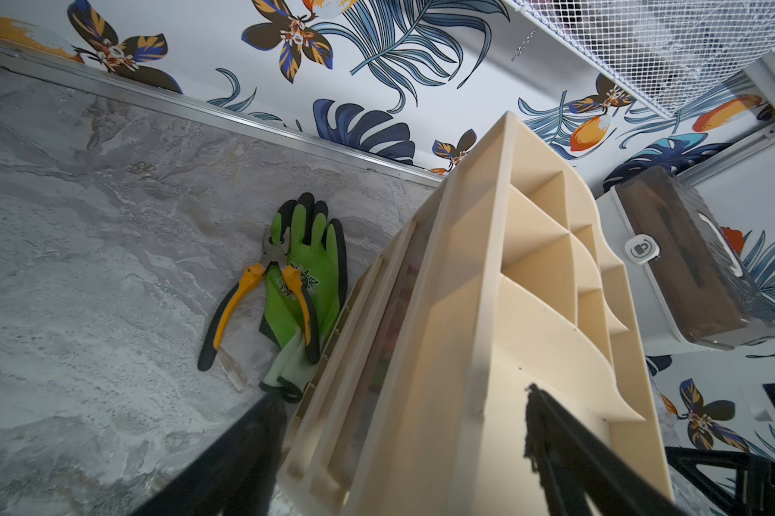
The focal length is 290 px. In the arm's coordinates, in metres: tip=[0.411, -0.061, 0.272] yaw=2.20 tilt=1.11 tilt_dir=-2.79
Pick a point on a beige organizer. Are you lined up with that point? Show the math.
Beige organizer: pixel (490, 304)
Where the gripper would land, going straight down: (379, 413)
Gap right in the image ≈ 0.018 m
Gap up in the image ≈ 0.028 m
Image right, in the arm's axes = (cos(yaw), sin(yaw)) = (cos(2.20), sin(2.20)) = (-0.589, 0.808)
Image up, in the arm's axes = (-sin(yaw), cos(yaw)) = (-0.808, -0.589)
Move = gap right × image right + gap up × image up = 0.018 × (-0.589, 0.808) + 0.028 × (-0.808, -0.589) = (-0.033, -0.002) m
Goal = tip + move = (0.411, -0.061) + (-0.033, -0.002) = (0.378, -0.063) m
Distance to move = √((-0.033)² + (-0.002)²) = 0.033 m
Lined up (within 0.02 m)? 0.033 ≥ 0.02, so no
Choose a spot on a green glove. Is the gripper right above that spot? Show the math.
Green glove: pixel (317, 239)
Where the gripper would land, going straight down: (379, 413)
Gap right in the image ≈ -0.005 m
Gap up in the image ≈ 0.199 m
Image right, in the arm's axes = (cos(yaw), sin(yaw)) = (cos(2.20), sin(2.20)) = (-0.589, 0.808)
Image up, in the arm's axes = (-sin(yaw), cos(yaw)) = (-0.808, -0.589)
Move = gap right × image right + gap up × image up = -0.005 × (-0.589, 0.808) + 0.199 × (-0.808, -0.589) = (-0.158, -0.121) m
Goal = tip + move = (0.411, -0.061) + (-0.158, -0.121) = (0.253, -0.182) m
Distance to move = √((-0.158)² + (-0.121)²) = 0.199 m
Lined up (within 0.02 m)? 0.199 ≥ 0.02, so no
